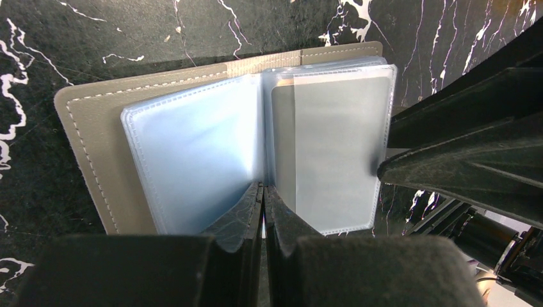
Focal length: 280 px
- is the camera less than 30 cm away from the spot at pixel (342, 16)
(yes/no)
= yes
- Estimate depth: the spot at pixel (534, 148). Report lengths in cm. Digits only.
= 10.7
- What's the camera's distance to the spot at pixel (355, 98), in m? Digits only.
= 0.126
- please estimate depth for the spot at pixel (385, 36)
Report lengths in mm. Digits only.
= 167
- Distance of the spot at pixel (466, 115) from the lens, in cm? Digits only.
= 13.5
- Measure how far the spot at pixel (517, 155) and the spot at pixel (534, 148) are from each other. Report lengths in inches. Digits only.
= 0.2
